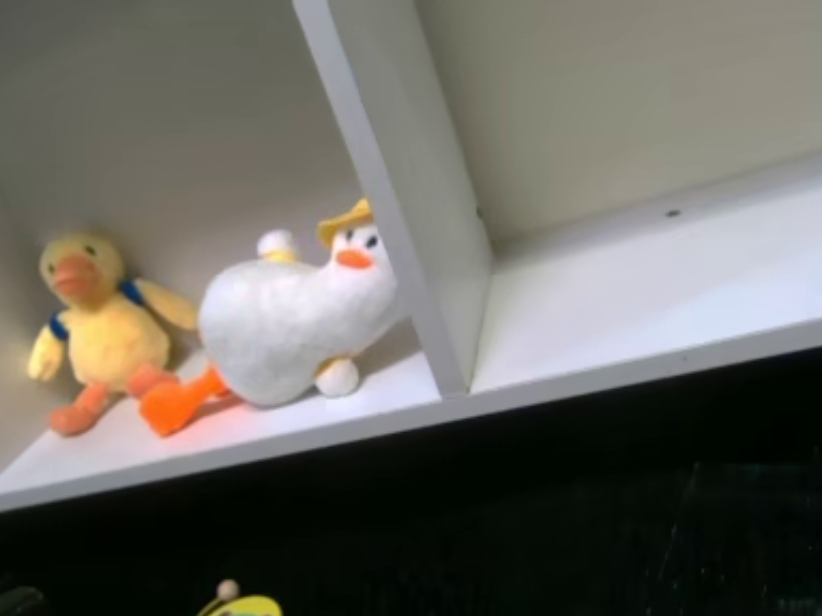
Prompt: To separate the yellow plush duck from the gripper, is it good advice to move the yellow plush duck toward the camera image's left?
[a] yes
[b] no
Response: [a]

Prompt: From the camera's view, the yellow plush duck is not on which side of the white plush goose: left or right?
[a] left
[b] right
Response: [b]

